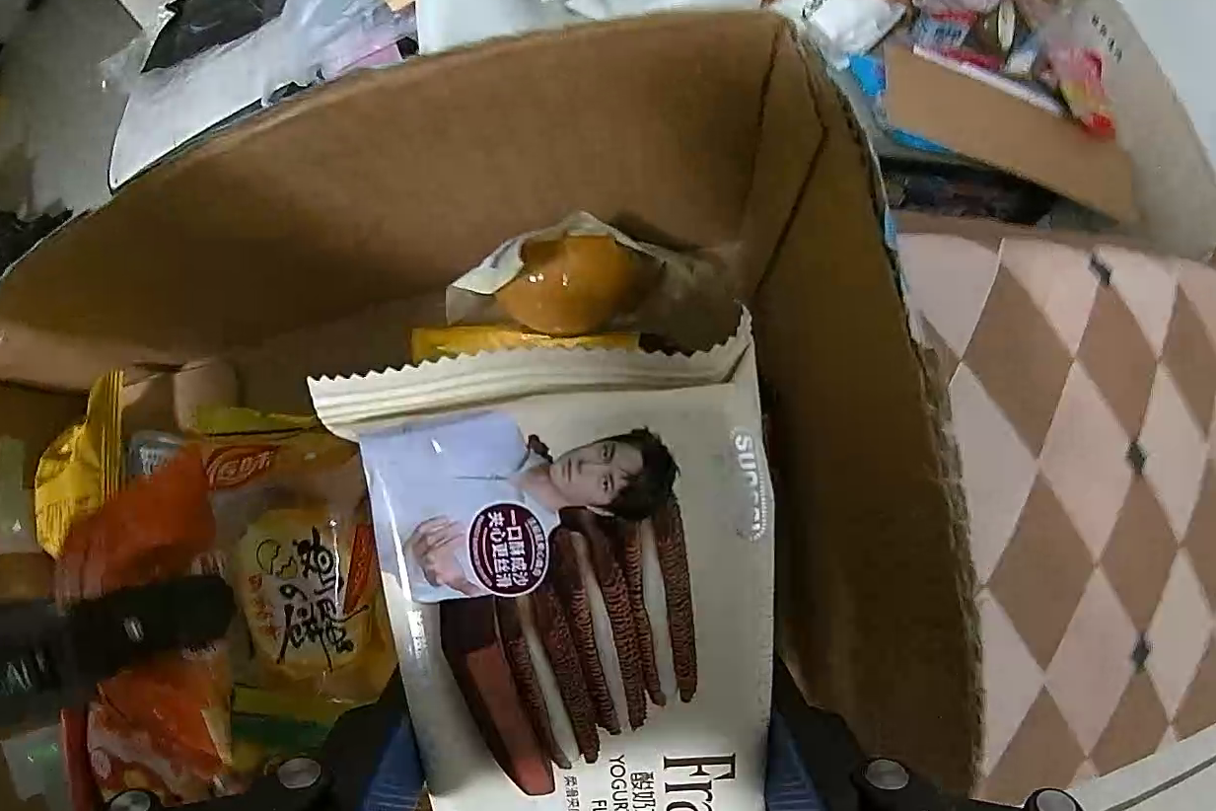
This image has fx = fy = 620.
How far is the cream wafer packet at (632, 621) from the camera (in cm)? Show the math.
True span ~ 5.9 cm
Edges: (399, 657), (772, 600)
Span in the image = sqrt((772 - 399)**2 + (657 - 600)**2) = 377 px
Distance = focal length * true span / span in the image = 620 * 5.9 / 377 = 9.7 cm
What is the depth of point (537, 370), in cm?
8.8
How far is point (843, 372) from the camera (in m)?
0.127
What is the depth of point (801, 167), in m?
0.119
